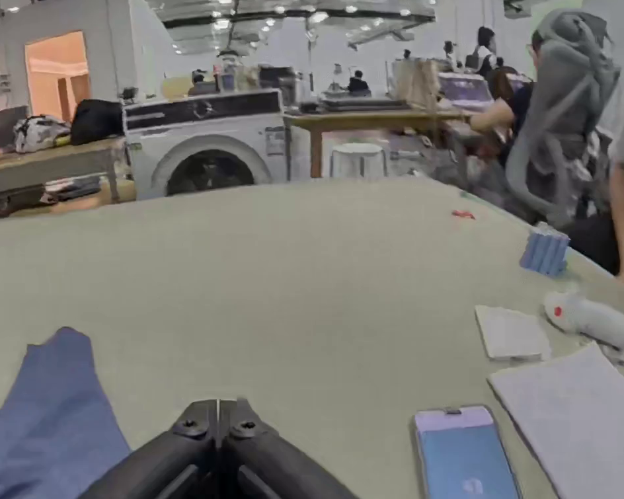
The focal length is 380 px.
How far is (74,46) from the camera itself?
185.31 inches

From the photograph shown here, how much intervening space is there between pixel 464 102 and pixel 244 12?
23.445ft

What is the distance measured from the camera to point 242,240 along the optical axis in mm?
676

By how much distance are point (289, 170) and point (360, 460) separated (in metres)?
1.260

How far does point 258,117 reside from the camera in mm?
1290

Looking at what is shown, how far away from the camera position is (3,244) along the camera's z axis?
684mm

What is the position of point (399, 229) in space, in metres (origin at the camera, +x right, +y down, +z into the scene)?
(0.168, -0.036, 0.711)

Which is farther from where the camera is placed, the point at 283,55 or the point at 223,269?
the point at 283,55

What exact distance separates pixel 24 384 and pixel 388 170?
2455 mm

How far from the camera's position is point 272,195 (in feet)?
3.256

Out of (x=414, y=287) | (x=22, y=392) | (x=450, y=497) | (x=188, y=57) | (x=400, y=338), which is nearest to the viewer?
(x=450, y=497)

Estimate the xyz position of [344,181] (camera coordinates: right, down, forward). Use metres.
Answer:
(0.102, -0.201, 1.119)

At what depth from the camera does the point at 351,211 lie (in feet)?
2.722

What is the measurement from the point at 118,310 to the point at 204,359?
0.165 metres

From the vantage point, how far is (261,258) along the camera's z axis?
59.5 cm

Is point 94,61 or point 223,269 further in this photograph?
point 94,61

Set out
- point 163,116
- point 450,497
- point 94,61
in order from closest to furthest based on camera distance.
point 450,497 < point 163,116 < point 94,61

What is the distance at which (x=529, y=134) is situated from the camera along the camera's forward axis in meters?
1.121

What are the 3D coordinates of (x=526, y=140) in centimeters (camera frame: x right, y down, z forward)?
(74.8, -35.1, 114.0)

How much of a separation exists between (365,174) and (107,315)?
210.4 centimetres

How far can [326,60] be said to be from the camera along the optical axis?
7.411 metres

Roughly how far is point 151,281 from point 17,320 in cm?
20.9

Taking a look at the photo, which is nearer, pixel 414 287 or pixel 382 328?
pixel 382 328
